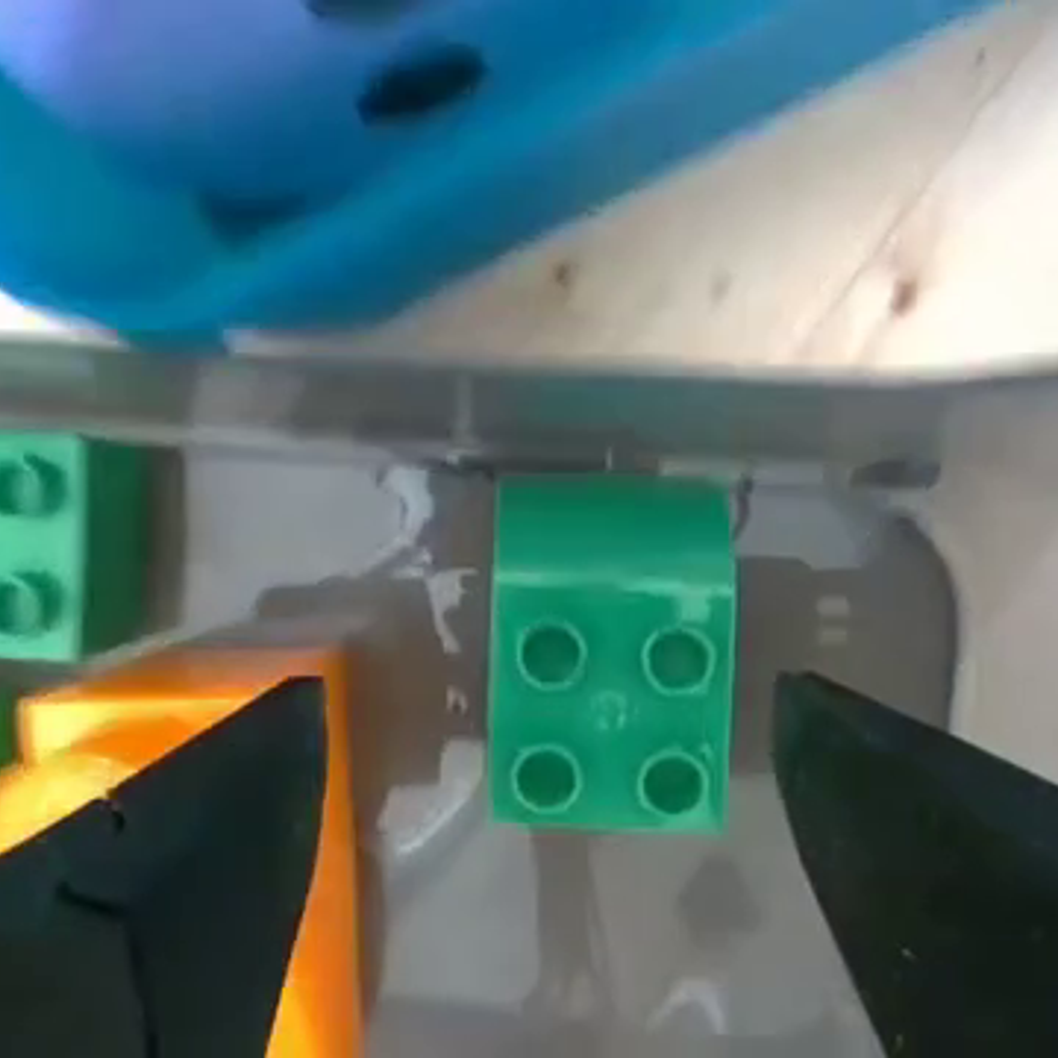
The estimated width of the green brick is 1.2 inches.
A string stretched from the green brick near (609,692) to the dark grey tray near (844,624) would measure 1.7 inches.
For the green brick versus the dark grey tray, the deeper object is the dark grey tray.
